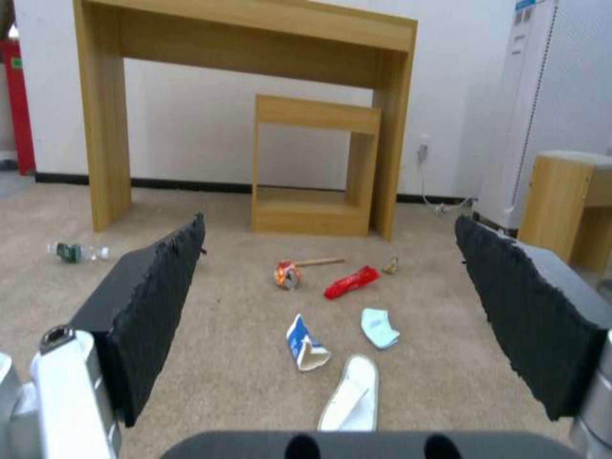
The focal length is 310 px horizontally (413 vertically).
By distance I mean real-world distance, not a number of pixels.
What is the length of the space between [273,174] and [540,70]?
153.8cm

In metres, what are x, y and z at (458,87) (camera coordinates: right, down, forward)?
(1.063, -0.738, 2.091)

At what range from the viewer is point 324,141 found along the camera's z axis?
2.00 metres

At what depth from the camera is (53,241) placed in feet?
3.87

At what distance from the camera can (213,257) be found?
3.946 feet

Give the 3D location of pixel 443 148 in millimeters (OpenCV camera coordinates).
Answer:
(990, -437, 2172)

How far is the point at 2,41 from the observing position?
1.69 metres

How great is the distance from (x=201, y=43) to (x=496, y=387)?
1.59 m

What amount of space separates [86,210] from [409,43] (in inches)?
64.81

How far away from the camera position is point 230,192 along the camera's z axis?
1.96 metres

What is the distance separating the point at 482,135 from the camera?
2.20 m

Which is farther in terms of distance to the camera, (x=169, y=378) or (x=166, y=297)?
(x=169, y=378)

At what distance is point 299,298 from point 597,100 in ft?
6.06

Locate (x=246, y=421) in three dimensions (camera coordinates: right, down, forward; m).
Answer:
(-0.122, 0.296, 0.622)

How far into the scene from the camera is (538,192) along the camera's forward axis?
1.43 meters

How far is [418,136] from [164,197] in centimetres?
169.6

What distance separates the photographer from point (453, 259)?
142.1 centimetres

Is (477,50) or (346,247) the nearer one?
(346,247)

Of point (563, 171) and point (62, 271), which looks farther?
point (563, 171)

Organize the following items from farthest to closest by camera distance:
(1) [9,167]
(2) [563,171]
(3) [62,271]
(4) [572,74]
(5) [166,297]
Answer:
(1) [9,167] → (4) [572,74] → (2) [563,171] → (3) [62,271] → (5) [166,297]

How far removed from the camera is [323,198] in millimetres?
1704

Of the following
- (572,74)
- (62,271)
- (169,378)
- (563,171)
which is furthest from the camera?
(572,74)

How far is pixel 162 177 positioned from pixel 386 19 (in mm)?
1440
